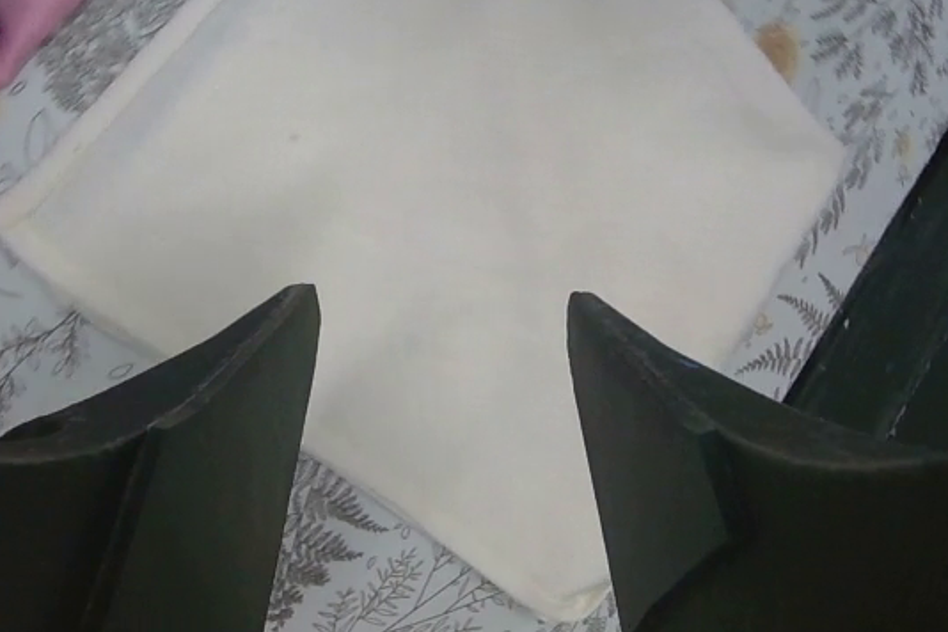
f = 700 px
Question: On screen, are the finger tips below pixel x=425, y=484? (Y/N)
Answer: N

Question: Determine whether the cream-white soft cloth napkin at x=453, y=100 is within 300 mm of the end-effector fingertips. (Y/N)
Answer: Y

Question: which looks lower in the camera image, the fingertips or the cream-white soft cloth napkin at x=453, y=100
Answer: the fingertips

